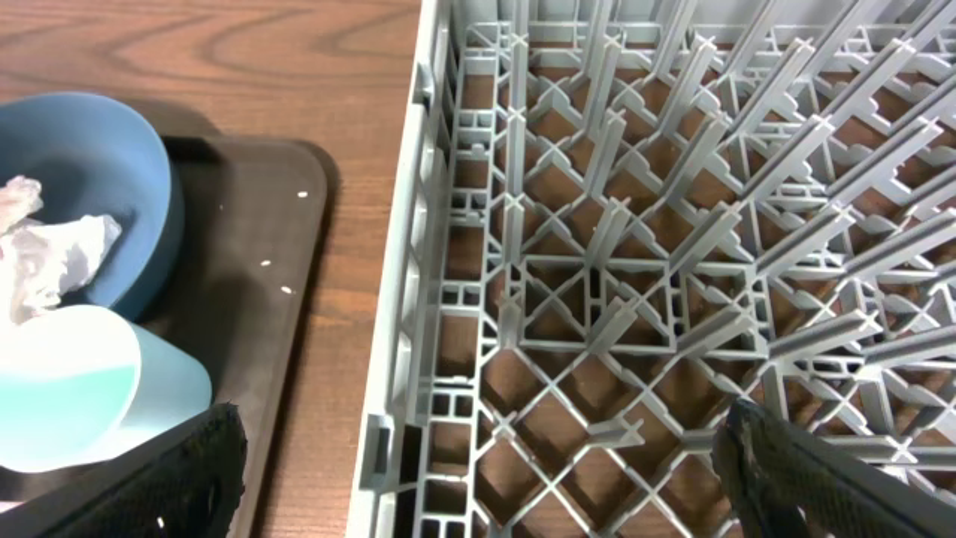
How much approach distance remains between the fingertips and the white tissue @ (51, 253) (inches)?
~7.8 inches

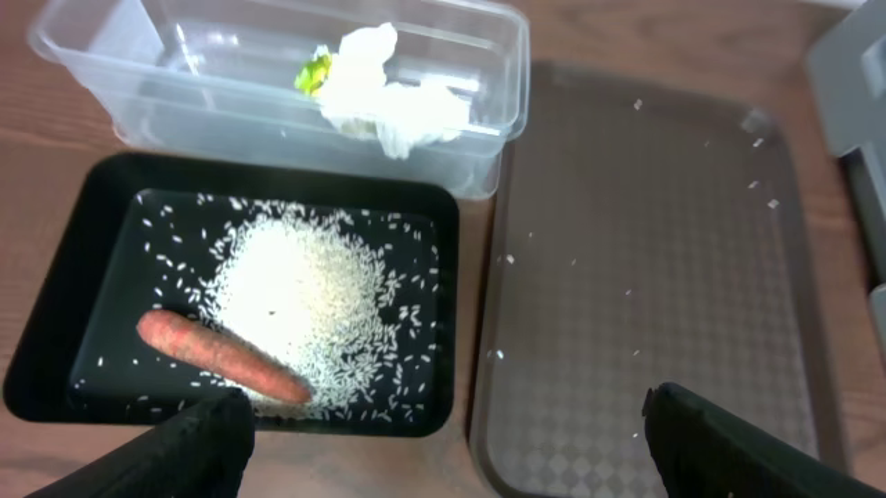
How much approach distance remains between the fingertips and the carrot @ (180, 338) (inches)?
~6.7 inches

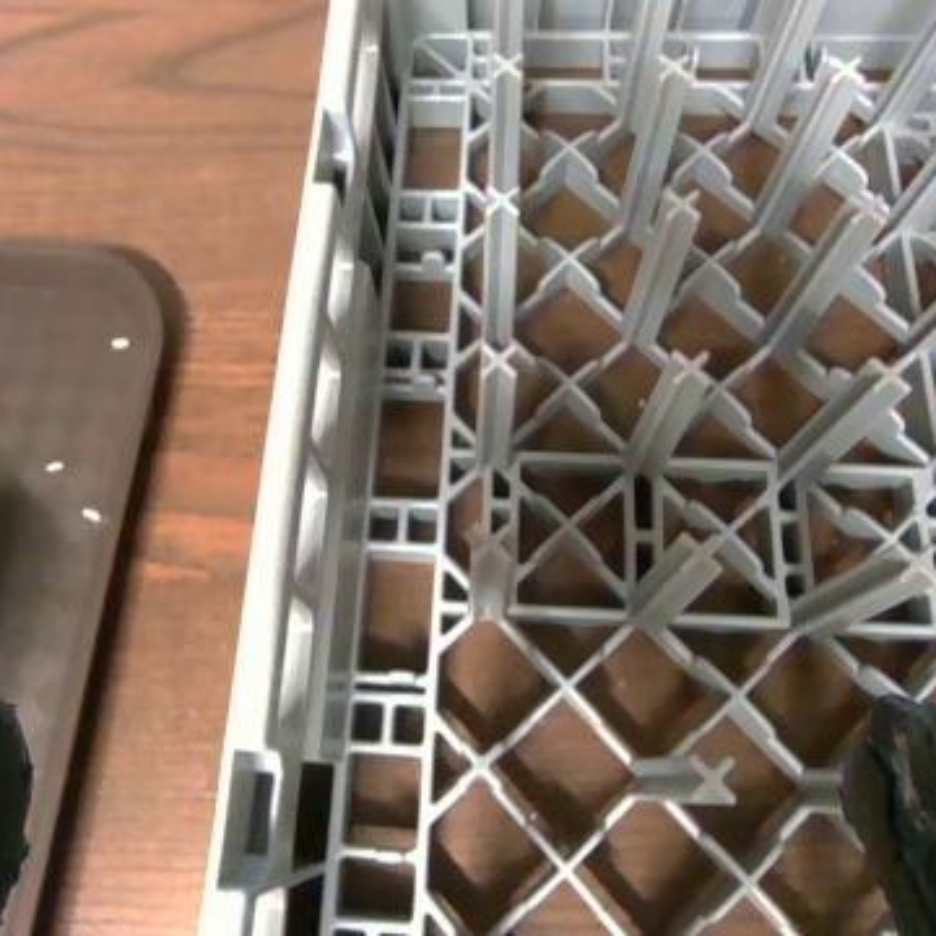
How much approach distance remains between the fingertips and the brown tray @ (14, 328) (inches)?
~10.5 inches

